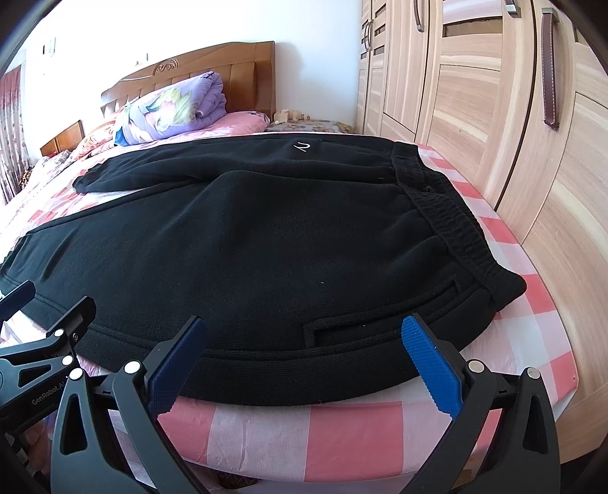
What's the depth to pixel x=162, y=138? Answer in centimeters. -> 102.7
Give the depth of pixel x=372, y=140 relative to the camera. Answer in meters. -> 0.389
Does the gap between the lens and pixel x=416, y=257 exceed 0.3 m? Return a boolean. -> False
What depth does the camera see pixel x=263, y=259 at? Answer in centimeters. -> 18.3
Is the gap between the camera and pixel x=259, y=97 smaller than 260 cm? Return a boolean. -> True
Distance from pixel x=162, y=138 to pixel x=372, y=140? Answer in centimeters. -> 121.1
